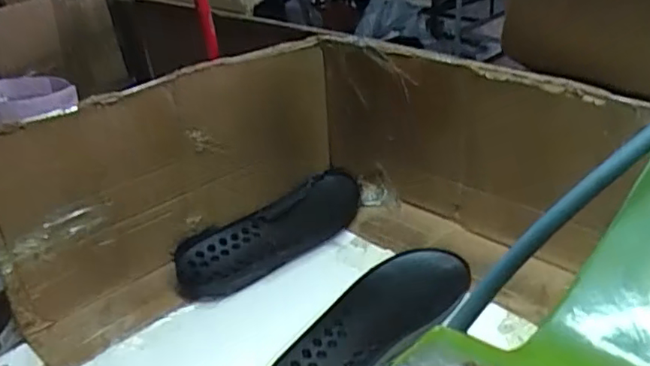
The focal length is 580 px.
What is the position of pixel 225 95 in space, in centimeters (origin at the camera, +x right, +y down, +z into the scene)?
(-13.0, -11.5, 77.0)

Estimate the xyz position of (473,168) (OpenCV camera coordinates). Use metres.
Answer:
(0.197, -0.019, 0.766)

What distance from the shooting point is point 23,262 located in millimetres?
676

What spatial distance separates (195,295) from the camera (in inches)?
28.27

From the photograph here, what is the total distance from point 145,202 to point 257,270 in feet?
0.583

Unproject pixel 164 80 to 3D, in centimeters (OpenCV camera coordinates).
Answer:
(-20.0, -12.9, 73.5)

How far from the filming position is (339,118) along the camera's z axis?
86.3cm

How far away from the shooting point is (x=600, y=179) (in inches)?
9.11

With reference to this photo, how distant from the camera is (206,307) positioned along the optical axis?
70.5 cm

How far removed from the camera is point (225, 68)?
0.773 metres

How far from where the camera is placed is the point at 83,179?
0.725 metres

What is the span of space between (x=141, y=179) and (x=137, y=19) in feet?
2.058

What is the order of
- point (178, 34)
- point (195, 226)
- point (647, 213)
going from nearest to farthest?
1. point (647, 213)
2. point (195, 226)
3. point (178, 34)

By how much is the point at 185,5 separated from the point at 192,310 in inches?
26.47

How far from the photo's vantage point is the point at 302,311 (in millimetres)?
671

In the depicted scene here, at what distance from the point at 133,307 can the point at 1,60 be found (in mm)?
638

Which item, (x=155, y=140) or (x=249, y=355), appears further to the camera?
(x=155, y=140)

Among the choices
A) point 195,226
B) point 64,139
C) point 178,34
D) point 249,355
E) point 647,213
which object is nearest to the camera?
point 647,213

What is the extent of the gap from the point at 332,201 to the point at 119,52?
722 mm

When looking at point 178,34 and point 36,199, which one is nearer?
point 36,199

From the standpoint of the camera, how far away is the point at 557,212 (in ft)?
0.765

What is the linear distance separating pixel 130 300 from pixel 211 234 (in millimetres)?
130

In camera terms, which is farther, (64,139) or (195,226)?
(195,226)
